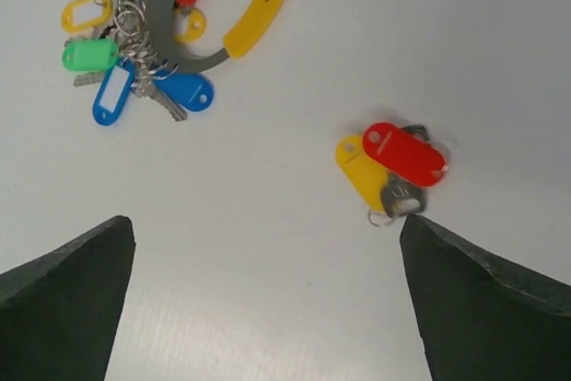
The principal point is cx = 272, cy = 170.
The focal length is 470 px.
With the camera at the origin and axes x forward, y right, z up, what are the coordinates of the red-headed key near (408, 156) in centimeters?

(25.6, 7.4, 0.8)

